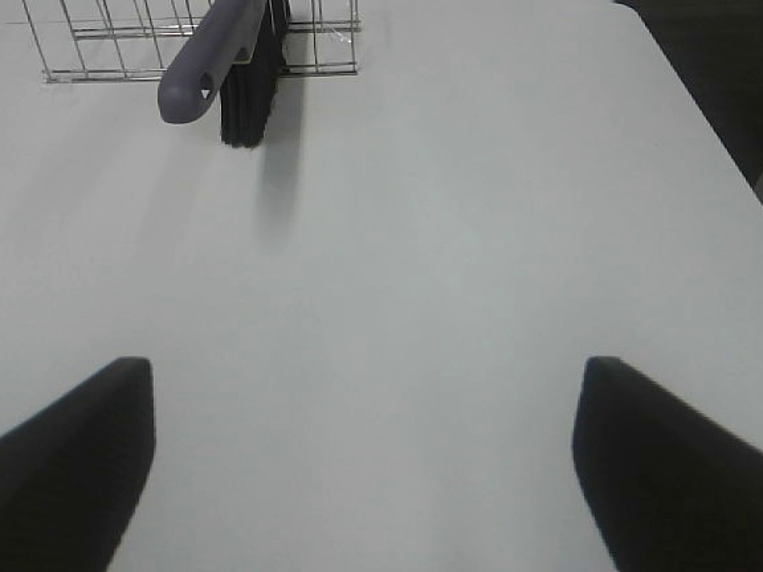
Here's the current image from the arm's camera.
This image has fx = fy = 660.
**Question:** What's the left/right, up/down, in/out move that gets the jaws onto the brush near x=227, y=36 (inches)? A rough figure will do. Say it as you would aloud.
**Answer:** Three inches left / one inch up / fourteen inches forward.

